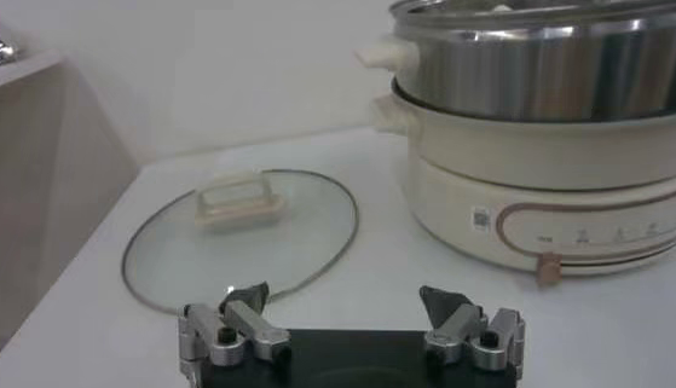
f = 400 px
Operator: For my depth test, please say which of the point at (353,212) and the point at (165,77) is the farther object. Use a full sentence.
Robot: From the camera's viewpoint, the farther of the point at (353,212) and the point at (165,77) is the point at (165,77).
Operator: In this photo, does the point at (490,282) lie less than 240 millimetres from the point the shot was taken from? Write 1 for yes and 0 for no.
Robot: 0
Operator: The point at (672,11) is it farther from camera than the point at (539,254)? Write 1 for yes and 0 for no.
Robot: 0
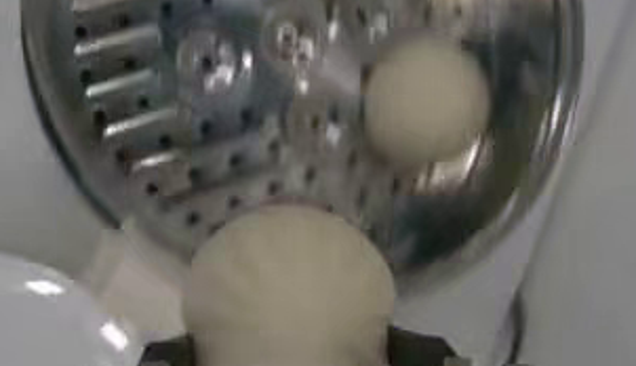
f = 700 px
Operator: For my depth test, please say which of the point at (594,62) and the point at (405,282) is the farther object. Use a full sentence.
Robot: From the camera's viewpoint, the farther of the point at (594,62) and the point at (405,282) is the point at (594,62).
Operator: In this photo, does the point at (112,362) lie less than 250 millimetres from the point the shot was taken from? Write 1 for yes and 0 for no.
Robot: 0
